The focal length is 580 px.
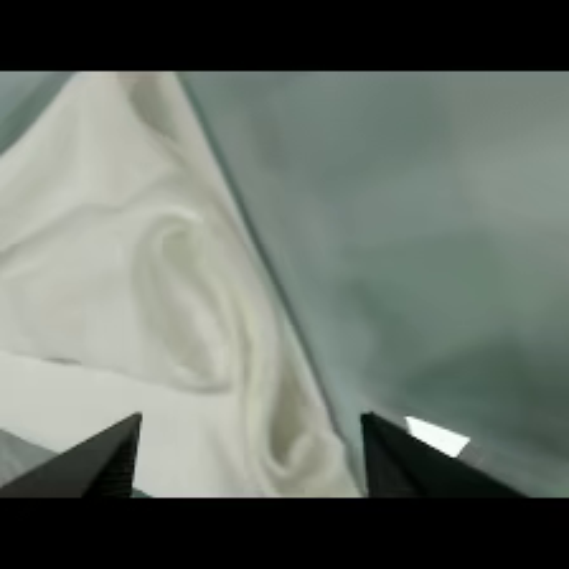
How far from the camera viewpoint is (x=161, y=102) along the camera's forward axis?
0.178 meters

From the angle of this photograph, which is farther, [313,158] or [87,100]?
[87,100]

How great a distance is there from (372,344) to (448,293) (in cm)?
3.2

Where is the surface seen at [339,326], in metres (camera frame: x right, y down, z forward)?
(0.027, 0.003, 0.169)

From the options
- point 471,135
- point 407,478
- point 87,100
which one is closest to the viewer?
point 471,135

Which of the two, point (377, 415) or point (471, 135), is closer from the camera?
point (471, 135)

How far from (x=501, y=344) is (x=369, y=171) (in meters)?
0.050

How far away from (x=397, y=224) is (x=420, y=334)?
1.17 inches

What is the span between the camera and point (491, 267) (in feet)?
0.415

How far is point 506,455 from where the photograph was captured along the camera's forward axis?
0.474ft

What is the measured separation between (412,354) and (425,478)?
3.2 cm

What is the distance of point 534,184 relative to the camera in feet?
0.368

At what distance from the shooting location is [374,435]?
180mm

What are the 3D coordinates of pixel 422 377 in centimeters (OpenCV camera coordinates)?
(4.7, 1.6, 15.5)

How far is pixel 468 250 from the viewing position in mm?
128

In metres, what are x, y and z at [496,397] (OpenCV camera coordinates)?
(0.061, 0.020, 0.141)

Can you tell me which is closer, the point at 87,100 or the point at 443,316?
the point at 443,316

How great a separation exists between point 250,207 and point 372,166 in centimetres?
4.6

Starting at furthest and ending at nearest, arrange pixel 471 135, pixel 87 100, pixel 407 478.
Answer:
pixel 87 100 > pixel 407 478 > pixel 471 135

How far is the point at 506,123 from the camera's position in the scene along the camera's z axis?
0.111 metres

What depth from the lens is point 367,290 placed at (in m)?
0.155

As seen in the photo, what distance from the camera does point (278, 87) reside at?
0.474 feet
